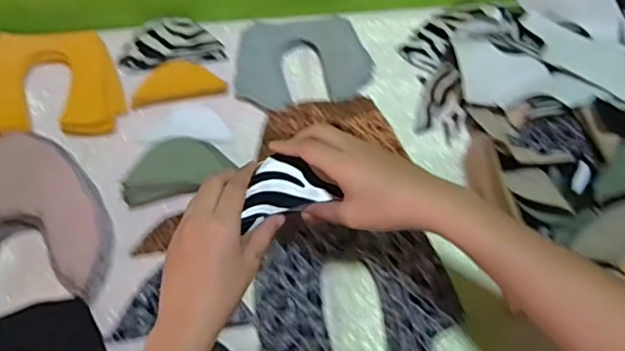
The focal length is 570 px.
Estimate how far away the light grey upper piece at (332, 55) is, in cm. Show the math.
Opposite edges: (234, 76), (374, 64)
Real size ≈ 17.0 cm
Size in the image = sqrt((374 - 234)^2 + (76 - 64)^2) = 141 px
Depth = focal length * real size / size in the image = 570 * 17.0 / 141 = 68.7 cm
